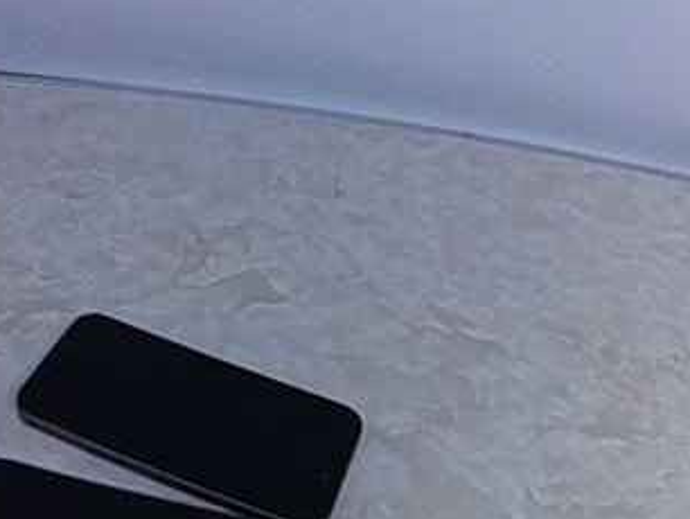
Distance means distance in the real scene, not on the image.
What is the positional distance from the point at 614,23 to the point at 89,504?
0.510m

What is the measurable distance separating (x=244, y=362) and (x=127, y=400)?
0.065m

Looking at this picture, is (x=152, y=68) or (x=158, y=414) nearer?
(x=158, y=414)

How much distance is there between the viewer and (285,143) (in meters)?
0.537

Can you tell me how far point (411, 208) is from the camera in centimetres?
51.0

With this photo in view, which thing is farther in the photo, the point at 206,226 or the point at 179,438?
the point at 206,226

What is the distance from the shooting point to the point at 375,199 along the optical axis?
511mm

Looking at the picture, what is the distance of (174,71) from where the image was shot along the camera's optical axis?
585mm

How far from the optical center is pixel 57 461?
31.5 cm

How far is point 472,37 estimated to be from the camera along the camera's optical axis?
588mm

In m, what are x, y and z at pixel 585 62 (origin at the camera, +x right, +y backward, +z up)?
(0.189, -0.606, 0.160)

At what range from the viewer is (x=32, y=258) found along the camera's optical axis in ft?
1.326

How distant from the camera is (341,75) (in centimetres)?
60.1

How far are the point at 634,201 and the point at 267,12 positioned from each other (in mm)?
313

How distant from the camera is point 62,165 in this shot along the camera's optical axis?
468 mm

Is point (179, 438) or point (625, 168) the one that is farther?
point (625, 168)

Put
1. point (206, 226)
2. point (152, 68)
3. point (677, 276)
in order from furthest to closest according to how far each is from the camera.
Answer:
point (152, 68), point (677, 276), point (206, 226)

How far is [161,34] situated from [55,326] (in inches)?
10.84

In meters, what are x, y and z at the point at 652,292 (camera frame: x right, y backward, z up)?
(0.203, -0.500, -0.020)

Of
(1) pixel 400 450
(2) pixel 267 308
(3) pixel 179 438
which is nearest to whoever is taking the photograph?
(3) pixel 179 438

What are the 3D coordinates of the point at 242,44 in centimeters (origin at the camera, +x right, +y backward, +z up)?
(-7.8, -57.7, 15.9)

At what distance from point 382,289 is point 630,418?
154mm

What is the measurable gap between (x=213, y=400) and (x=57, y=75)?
1.141ft
